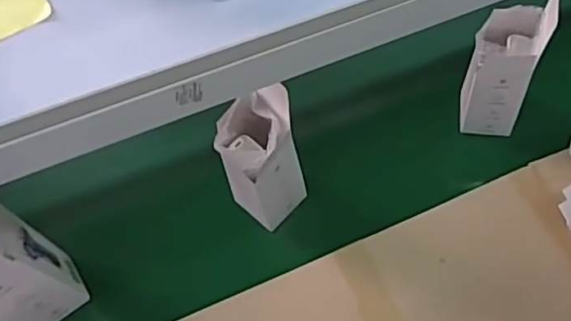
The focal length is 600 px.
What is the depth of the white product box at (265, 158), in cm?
72.9
